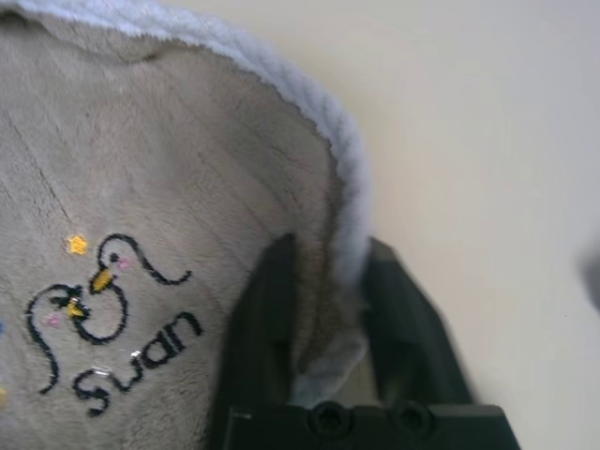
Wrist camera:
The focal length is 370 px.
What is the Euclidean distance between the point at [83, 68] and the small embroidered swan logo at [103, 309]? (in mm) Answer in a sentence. The 3D distance between the point at [83, 68] and the small embroidered swan logo at [103, 309] comes to 95 mm.
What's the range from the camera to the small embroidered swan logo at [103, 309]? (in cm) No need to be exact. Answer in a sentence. From the viewpoint of this photo, the small embroidered swan logo at [103, 309] is 12 cm away.
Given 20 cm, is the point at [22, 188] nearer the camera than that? yep
